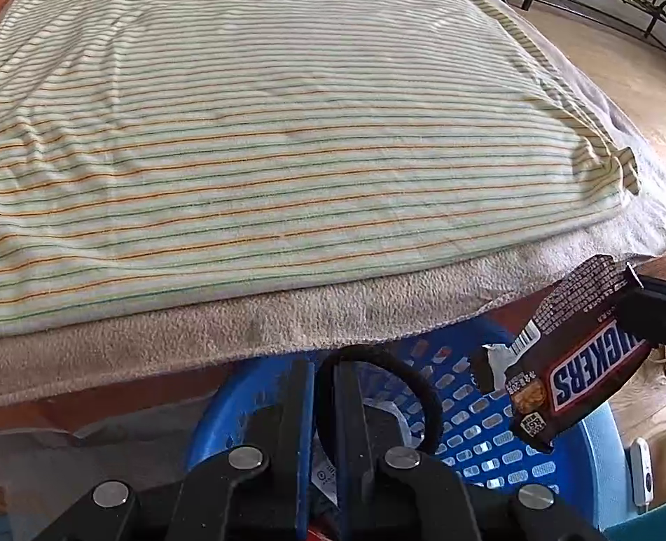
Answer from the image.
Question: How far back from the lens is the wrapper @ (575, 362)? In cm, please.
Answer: 13.5

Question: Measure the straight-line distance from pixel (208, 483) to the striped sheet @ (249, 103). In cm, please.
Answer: 23.1

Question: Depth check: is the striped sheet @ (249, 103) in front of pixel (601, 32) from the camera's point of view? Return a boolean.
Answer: True

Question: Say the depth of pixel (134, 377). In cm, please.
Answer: 15.8

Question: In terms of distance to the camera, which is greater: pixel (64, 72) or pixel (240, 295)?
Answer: pixel (64, 72)

